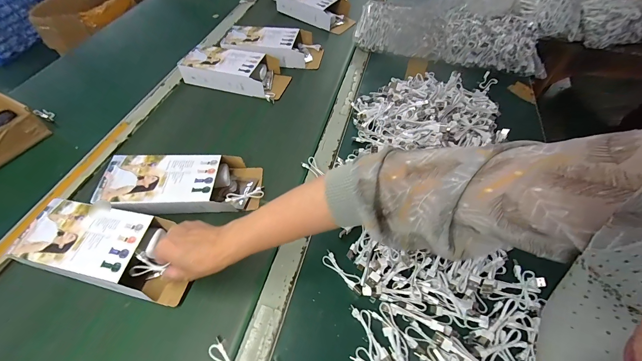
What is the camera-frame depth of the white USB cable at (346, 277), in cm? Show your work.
Opposite edges: (323, 255), (361, 290)
True size across the view ≈ 7.5 cm
Size in pixels = √((361 - 323)² + (290 - 255)²) = 52 px
Focal length ≈ 280 px
Depth = focal length · true size / size in pixels = 280 · 7.5 / 52 = 40.4 cm
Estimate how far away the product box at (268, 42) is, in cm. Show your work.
Opposite edges: (219, 43), (322, 50)
True size across the view ≈ 27.5 cm
Size in pixels = √((322 - 219)² + (50 - 43)²) = 103 px
Depth = focal length · true size / size in pixels = 280 · 27.5 / 103 = 74.8 cm
